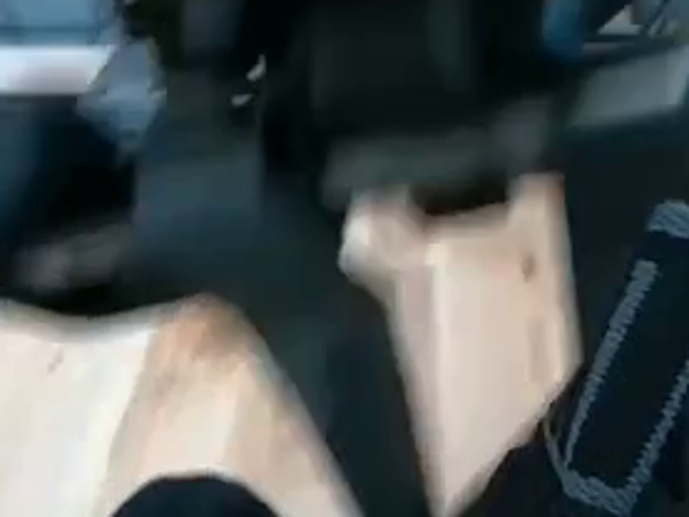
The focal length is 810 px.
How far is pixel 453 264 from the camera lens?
1.411ft

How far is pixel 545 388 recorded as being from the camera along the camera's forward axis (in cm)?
35.3

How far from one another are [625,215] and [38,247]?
0.102m

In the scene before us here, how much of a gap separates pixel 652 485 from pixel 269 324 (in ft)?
0.234

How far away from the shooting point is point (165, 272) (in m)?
0.133

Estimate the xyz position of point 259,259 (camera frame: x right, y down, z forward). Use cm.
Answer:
(-1.2, 0.0, 13.0)

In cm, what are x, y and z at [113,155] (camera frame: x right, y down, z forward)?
(-3.8, -1.7, 15.0)

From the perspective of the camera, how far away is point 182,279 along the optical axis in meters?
0.133

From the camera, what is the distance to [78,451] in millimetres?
350

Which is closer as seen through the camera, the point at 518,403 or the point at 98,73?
the point at 518,403

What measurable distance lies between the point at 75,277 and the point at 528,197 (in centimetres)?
34.5

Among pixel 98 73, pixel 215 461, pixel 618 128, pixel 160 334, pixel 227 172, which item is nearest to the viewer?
pixel 618 128

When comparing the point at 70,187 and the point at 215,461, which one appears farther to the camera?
the point at 215,461

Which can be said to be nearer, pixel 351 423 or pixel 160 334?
pixel 351 423

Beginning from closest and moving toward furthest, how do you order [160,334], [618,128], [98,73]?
[618,128] → [160,334] → [98,73]

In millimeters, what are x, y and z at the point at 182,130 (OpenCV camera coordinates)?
(-26, -21, 145)

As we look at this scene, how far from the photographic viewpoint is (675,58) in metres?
0.126

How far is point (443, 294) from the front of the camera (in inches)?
16.15

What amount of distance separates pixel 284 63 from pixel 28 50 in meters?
0.561

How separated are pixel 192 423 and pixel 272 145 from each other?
23.8 centimetres

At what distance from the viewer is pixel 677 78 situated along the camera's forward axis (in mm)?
120

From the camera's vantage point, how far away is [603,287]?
0.118m

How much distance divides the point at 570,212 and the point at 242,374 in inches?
10.90
